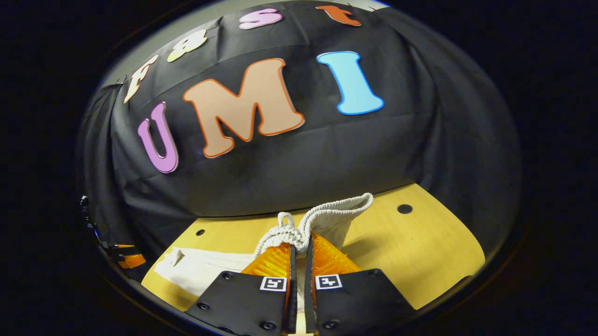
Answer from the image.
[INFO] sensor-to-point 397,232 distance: 252 millimeters
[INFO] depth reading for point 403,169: 391 millimeters
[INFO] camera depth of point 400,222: 274 millimeters
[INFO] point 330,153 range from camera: 370 millimeters
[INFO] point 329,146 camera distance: 362 millimeters
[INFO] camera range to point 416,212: 280 millimeters
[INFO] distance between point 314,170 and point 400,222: 269 millimeters
